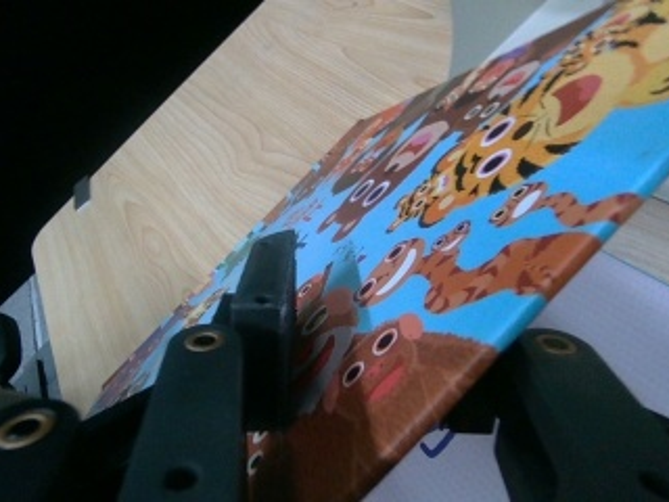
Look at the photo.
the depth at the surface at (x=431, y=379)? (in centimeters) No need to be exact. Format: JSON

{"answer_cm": 6}

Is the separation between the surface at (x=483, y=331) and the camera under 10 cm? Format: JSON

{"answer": true}

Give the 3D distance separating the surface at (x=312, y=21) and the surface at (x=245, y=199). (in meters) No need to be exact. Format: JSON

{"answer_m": 0.20}

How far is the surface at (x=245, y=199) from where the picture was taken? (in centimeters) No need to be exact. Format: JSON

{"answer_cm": 34}

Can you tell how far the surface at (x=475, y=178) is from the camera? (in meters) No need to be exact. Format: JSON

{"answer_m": 0.10}

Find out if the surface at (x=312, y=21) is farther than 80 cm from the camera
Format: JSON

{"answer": false}

